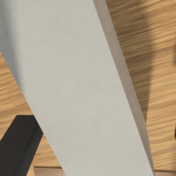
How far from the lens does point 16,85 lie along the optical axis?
156 millimetres

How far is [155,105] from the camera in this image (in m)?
0.154

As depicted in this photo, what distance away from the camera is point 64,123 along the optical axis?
0.352 ft

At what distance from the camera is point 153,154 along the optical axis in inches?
6.68

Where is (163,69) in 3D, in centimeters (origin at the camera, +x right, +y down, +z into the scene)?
(4.1, -1.0, 14.4)

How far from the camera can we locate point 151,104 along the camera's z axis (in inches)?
6.07

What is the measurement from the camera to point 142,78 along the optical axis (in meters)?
0.147

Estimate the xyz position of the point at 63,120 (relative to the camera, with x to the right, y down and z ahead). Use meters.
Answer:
(-0.010, 0.013, 0.107)

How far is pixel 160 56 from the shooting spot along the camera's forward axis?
0.141m

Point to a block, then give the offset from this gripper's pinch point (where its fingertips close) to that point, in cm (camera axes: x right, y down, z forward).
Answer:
(73, 82), offset (-1.5, -2.0, -3.4)

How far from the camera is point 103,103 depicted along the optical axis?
0.334 feet

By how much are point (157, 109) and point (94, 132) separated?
61 mm
